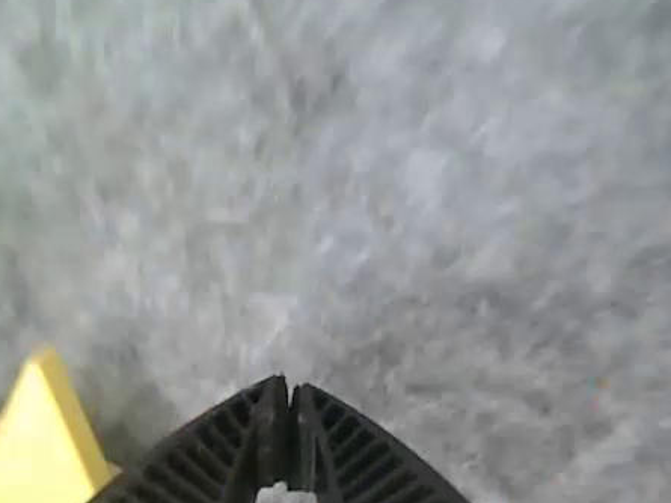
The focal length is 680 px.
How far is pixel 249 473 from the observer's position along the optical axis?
110 millimetres

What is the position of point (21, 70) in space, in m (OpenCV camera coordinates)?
(-0.059, -0.034, 0.128)

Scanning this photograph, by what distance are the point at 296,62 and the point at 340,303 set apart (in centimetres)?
4.6

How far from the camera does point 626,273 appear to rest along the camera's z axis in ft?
0.438

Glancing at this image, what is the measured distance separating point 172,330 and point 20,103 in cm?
5.2

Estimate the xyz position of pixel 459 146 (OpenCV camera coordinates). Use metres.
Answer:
(0.023, -0.020, 0.130)

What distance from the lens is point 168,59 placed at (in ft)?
0.419

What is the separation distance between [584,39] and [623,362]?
0.203 ft

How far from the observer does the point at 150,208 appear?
132 millimetres

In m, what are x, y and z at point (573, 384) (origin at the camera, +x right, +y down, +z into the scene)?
(0.047, 0.027, 0.137)

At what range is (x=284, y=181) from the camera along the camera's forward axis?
13.1 cm

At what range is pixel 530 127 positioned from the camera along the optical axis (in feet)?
0.425

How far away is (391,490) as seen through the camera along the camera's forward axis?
0.327 ft

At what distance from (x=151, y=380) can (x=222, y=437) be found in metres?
0.034

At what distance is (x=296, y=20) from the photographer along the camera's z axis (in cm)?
12.7

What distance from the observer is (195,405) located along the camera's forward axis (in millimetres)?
139

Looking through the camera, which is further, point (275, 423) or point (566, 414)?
point (566, 414)

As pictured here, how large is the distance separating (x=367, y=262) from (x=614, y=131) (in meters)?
0.051

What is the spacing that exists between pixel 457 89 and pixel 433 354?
0.168 ft
